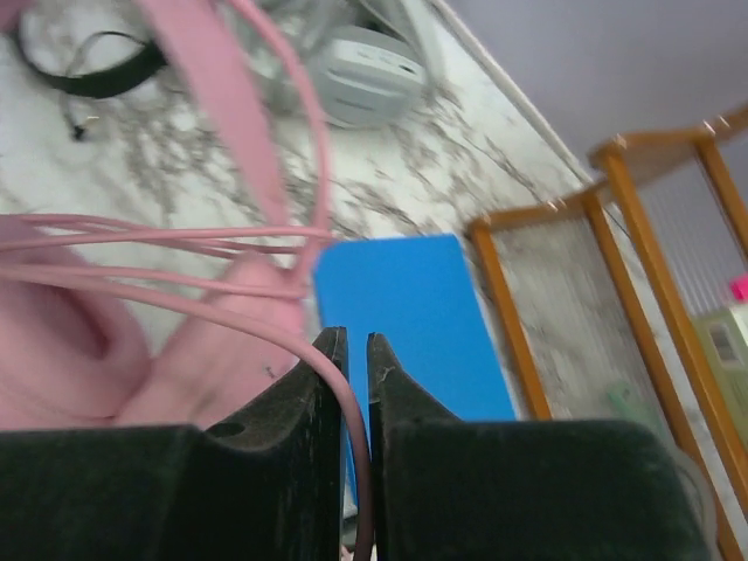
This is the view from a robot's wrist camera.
How far past the fingertips, in the pointing direction, is the wooden rack at pixel [632, 160]? (in cm) Answer in JSON.
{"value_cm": 23.4}
Guess how far the black headphones at pixel [108, 82] is from the lens. (in cm) Answer in JSON.
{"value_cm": 36.4}
How far are the pincers' tips from the pink headphones at pixel [76, 365]? (in cm) Answer in JSON.
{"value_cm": 13.8}
What is the lateral distance, with direction, from the gripper tips to the black headphones at pixel [108, 82]? (in cm) Answer in JSON. Count left as positive.
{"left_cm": 21.0}
Is the wooden rack at pixel [632, 160] right of the gripper or left of it? Answer in JSON.
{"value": "right"}
